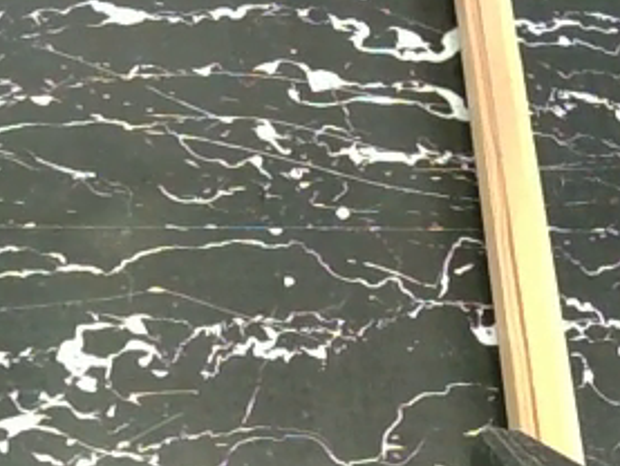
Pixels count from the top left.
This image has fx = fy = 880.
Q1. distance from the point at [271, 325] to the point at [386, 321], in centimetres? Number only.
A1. 5.5

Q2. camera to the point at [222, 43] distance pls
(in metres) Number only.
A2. 0.470

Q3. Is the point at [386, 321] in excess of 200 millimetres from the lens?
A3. Yep.

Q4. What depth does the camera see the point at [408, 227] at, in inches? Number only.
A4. 17.3

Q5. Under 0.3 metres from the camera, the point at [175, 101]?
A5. Nope.

